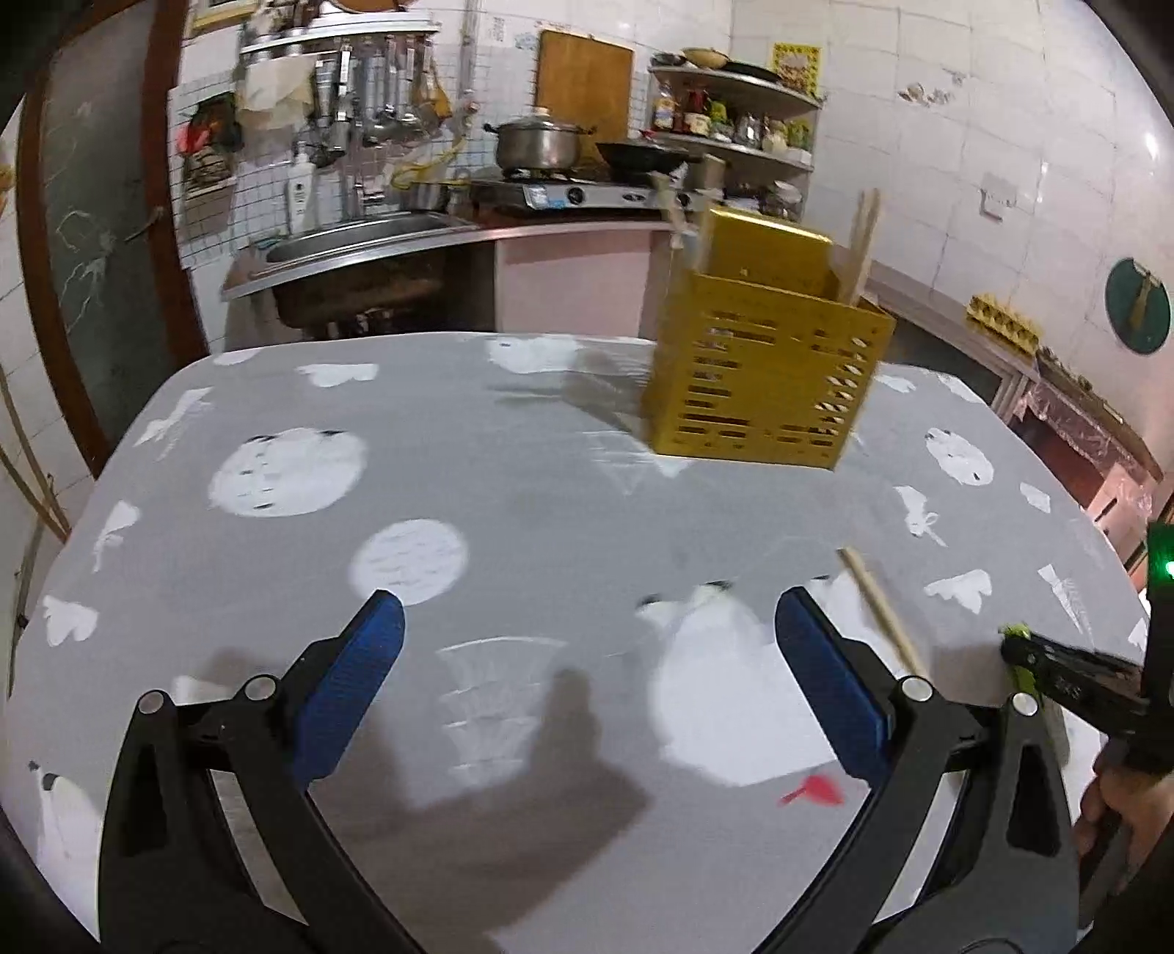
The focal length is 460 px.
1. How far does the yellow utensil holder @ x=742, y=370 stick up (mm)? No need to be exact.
roughly 116 mm
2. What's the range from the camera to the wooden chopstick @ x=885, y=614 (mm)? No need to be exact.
roughly 211 mm
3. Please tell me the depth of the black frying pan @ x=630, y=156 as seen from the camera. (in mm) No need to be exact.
roughly 1193 mm
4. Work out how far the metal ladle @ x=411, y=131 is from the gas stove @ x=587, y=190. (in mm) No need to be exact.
roughly 582 mm
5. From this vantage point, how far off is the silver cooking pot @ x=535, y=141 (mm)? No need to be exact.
roughly 982 mm
